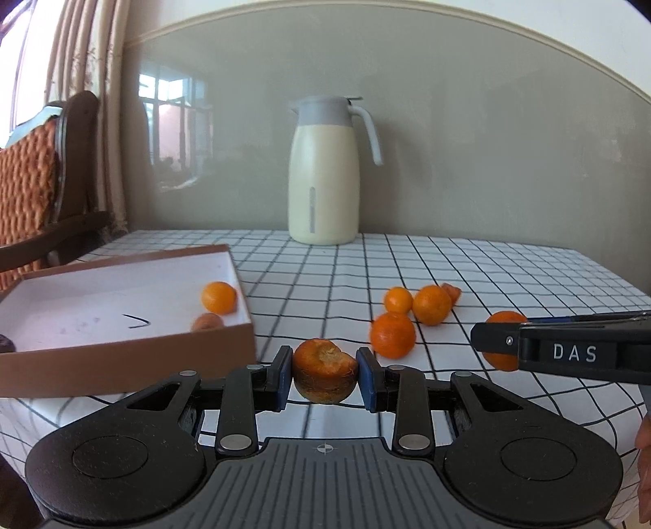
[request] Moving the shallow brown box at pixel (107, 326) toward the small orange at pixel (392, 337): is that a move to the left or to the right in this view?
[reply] right
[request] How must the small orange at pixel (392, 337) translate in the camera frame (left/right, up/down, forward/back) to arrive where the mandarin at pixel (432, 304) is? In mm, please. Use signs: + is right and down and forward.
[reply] +50, -22, +46
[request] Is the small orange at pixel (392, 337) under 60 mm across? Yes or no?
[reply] yes
